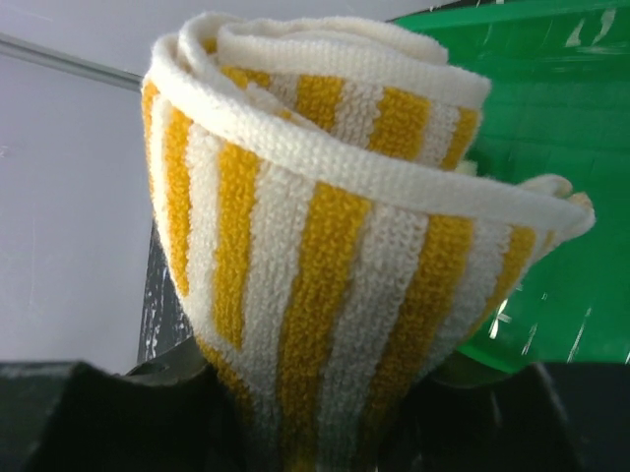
<question>Check which of the surface at column 112, row 172 and the surface at column 574, row 175 is farther from the camera.</question>
<answer>surface at column 112, row 172</answer>
<question>Quick one: the surface at column 12, row 272 or the surface at column 330, row 440, which is farther out from the camera?</question>
<answer>surface at column 12, row 272</answer>
<question>distance the surface at column 12, row 272 and the surface at column 330, row 440
(in mm) Number only.</question>
<answer>919</answer>
